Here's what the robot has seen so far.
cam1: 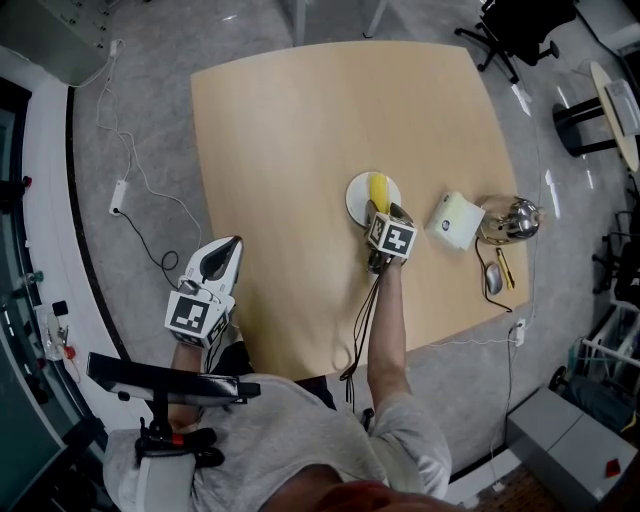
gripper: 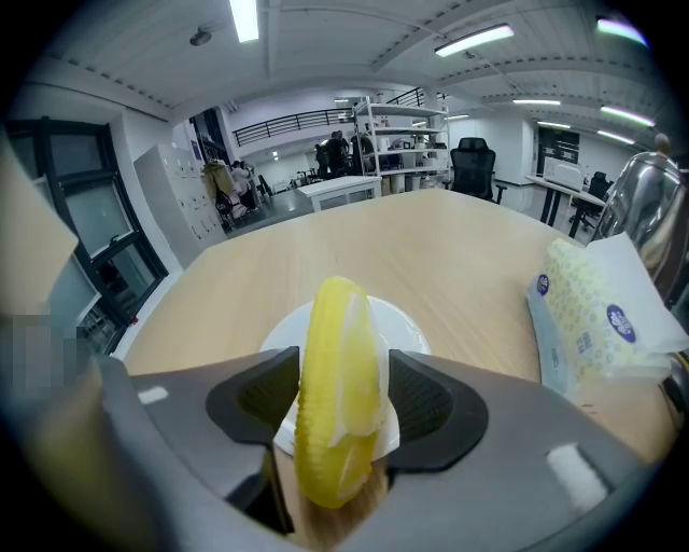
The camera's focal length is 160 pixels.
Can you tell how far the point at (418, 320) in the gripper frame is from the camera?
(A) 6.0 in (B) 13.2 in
(A) 6.0 in
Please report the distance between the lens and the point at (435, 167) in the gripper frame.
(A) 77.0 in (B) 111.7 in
(B) 111.7 in
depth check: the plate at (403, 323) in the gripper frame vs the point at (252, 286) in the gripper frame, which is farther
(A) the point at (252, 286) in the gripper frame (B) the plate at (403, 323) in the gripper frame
(A) the point at (252, 286) in the gripper frame
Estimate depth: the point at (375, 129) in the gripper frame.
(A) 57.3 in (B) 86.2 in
(B) 86.2 in
